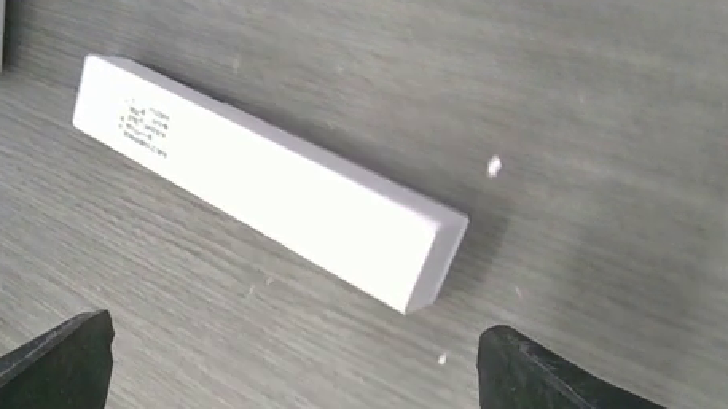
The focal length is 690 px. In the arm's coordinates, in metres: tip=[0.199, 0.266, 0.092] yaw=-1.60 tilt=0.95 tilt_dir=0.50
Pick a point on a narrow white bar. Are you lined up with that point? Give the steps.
Narrow white bar: pixel (359, 225)
Spot straight below the gripper: (413, 299)
Error right in the picture ≈ -0.016 m
Error up in the picture ≈ 0.021 m
Picture right, in the arm's axes = (cos(yaw), sin(yaw)) = (cos(-1.60), sin(-1.60)) = (-0.029, -1.000)
Picture up, in the arm's axes = (-sin(yaw), cos(yaw)) = (1.000, -0.029)
Move = error right · picture right + error up · picture up = -0.016 · (-0.029, -1.000) + 0.021 · (1.000, -0.029) = (0.021, 0.015) m
Target = tip + move = (0.199, 0.266) + (0.021, 0.015) = (0.220, 0.281) m
Length of the move = √(0.021² + 0.015²) = 0.026 m
Lined up (within 0.02 m)? 0.026 ≥ 0.02, so no
